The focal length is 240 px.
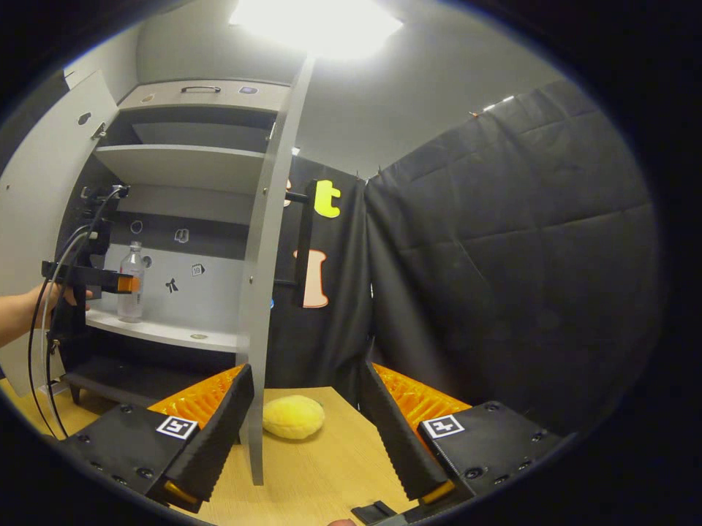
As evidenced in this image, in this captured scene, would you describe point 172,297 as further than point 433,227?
No

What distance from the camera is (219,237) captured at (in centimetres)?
60.5

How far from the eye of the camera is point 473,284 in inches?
28.94

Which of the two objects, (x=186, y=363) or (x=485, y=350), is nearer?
(x=186, y=363)

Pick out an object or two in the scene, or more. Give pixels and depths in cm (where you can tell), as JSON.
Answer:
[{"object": "wooden table", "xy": [343, 468]}, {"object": "yellow plush lemon", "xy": [294, 417], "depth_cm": 49.3}]

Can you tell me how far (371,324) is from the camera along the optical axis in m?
1.169

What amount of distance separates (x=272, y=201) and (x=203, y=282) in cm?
54.3

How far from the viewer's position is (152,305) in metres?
0.494

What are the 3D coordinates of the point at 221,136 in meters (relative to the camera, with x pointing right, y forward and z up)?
(-0.358, 0.516, 0.437)

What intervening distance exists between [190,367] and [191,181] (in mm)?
633

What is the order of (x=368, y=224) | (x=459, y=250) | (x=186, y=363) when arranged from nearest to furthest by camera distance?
(x=186, y=363) < (x=459, y=250) < (x=368, y=224)

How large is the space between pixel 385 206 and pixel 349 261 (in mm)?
388

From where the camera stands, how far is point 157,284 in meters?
0.508

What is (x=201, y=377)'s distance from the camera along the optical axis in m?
0.488

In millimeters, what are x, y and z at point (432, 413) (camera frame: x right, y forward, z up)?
(44, 85, -80)

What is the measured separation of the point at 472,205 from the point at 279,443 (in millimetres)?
1068

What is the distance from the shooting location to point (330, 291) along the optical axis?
1108 millimetres

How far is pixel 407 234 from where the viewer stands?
1.057 m
